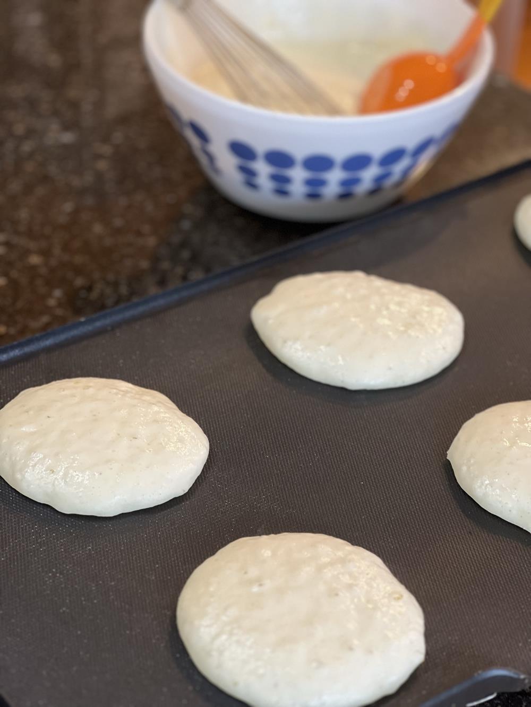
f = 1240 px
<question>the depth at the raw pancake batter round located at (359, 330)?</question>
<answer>From the viewpoint of this photo, the raw pancake batter round located at (359, 330) is 60.3 cm away.</answer>
